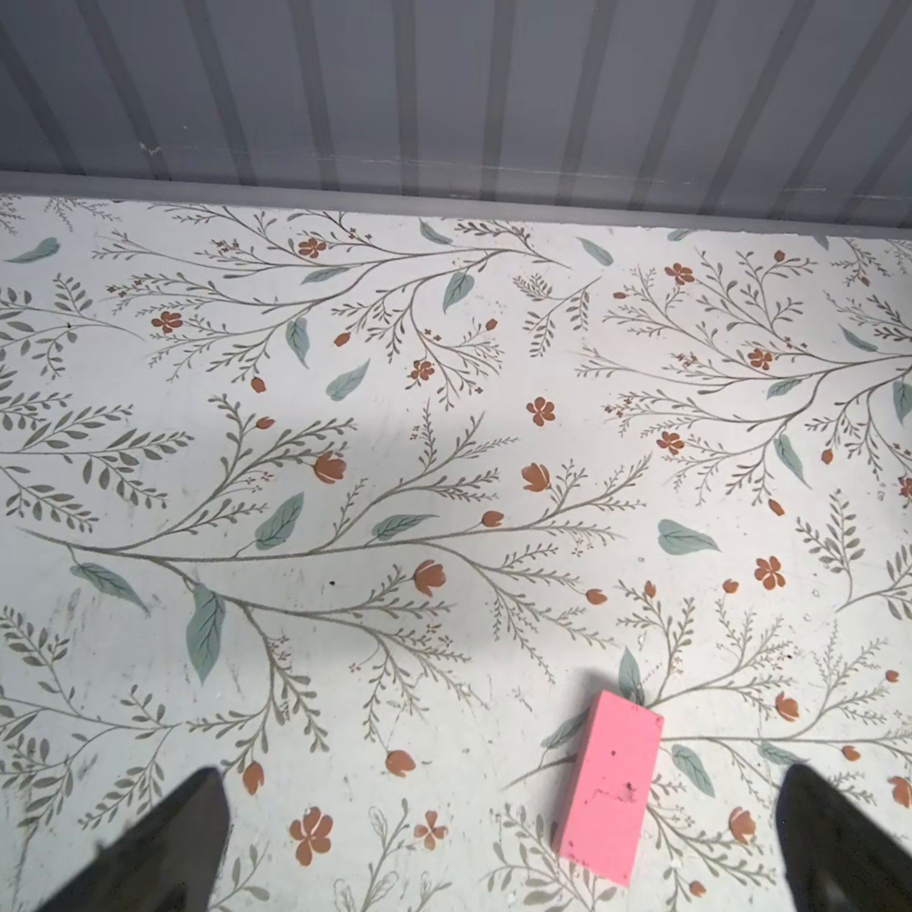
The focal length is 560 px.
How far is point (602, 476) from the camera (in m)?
0.297
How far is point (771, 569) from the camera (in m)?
0.285
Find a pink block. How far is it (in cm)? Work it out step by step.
Position in the image: (612, 777)
Endpoints: (574, 778), (648, 797)
Apparent size = √((648 - 574)² + (797 - 778)²) = 76 px
Actual size ≈ 3.0 cm
Distance from the camera = focal length · actual size / apparent size = 560 · 3.0 / 76 = 22.1 cm
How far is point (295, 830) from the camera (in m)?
0.214
